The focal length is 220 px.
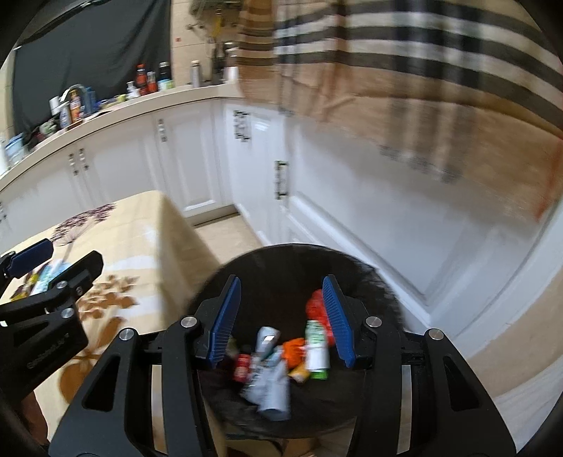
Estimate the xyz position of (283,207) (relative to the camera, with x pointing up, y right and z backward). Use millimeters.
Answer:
(59, 3, -670)

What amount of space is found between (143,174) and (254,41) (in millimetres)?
858

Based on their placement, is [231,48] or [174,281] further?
[231,48]

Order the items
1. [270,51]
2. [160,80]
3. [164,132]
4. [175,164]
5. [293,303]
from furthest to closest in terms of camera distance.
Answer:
[160,80]
[175,164]
[164,132]
[270,51]
[293,303]

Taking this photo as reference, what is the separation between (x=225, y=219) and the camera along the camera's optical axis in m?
1.308

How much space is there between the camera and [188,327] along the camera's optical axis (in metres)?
0.070

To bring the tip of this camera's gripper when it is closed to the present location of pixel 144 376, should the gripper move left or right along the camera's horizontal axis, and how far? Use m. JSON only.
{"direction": "left", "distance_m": 0.052}

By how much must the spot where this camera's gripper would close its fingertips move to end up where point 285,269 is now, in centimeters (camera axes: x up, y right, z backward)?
(-3.1, 0.3, -21.1)

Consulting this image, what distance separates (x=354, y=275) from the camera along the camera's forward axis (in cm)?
30.8

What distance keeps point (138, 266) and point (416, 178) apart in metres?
0.367

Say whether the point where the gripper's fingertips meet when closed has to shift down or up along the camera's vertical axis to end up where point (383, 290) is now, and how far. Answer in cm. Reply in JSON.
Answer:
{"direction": "down", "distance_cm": 5.0}

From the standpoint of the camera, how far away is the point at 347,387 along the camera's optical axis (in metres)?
0.213

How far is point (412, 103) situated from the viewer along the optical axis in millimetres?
176

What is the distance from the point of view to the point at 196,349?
63 mm

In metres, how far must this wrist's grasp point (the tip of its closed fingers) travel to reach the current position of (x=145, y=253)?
0.180

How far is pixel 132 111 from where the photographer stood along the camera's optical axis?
0.696m

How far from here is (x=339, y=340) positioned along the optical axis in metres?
0.081

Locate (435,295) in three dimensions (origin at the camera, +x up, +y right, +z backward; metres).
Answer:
(-0.108, 0.243, -0.269)

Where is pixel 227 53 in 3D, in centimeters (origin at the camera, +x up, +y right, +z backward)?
(102.4, -32.6, -95.0)

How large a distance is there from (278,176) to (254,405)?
1.730ft

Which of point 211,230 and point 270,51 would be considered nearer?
point 270,51

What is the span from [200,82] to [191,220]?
3.057 feet

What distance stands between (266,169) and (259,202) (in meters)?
0.192

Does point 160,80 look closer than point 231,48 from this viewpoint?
No

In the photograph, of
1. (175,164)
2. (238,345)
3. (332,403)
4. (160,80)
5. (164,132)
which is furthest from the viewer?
(160,80)

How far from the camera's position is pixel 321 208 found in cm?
49.5

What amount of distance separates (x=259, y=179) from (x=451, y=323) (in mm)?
723
